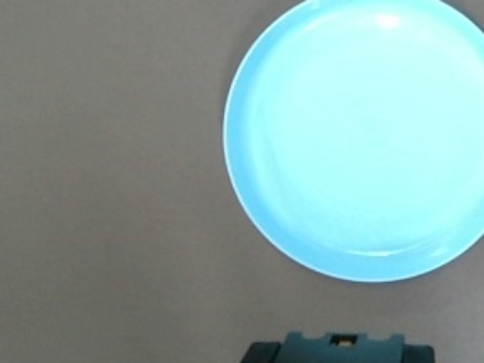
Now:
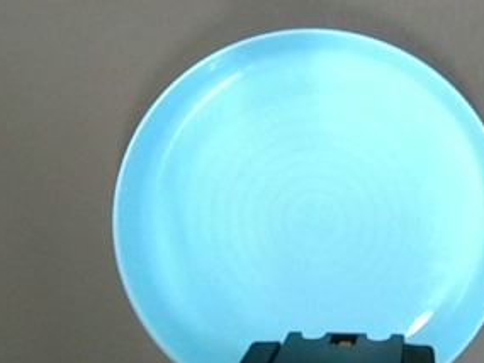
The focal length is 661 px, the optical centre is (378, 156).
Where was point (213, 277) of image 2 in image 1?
[298, 186]
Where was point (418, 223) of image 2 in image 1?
[451, 128]
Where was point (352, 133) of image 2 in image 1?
[394, 63]
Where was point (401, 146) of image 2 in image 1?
[432, 70]
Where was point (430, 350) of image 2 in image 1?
on the gripper
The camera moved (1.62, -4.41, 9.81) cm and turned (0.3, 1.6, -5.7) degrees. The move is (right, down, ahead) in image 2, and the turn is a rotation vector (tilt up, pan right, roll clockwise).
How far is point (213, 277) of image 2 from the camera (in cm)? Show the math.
Match in image 1: (298, 186)
Lens distortion: small
With the camera's turn undone = (298, 186) rotated by (-0.3, -1.6, 5.7) degrees = (276, 181)
Disparity in y = 181 - 277 = -96 px
Pixels from centre = 181 - 156 = 25 px
Depth = (focal length × move down - pixels from centre × move ahead) / disparity = (661 × (-4.41) - 25 × 9.81) / (-96) = (-2915.01 - 245.25) / (-96) = -3160.26 / (-96) = 32.9 cm
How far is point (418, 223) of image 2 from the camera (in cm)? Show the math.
Match in image 1: (451, 128)
Lens distortion: small
With the camera's turn undone = (451, 128) rotated by (-0.3, -1.6, 5.7) degrees = (435, 138)
Disparity in y = 138 - 223 = -85 px
Pixels from centre = 138 - 156 = -18 px
Depth = (focal length × move down - pixels from centre × move ahead) / disparity = (661 × (-4.41) - (-18) × 9.81) / (-85) = (-2915.01 - (-176.58)) / (-85) = -2738.43 / (-85) = 32.2 cm
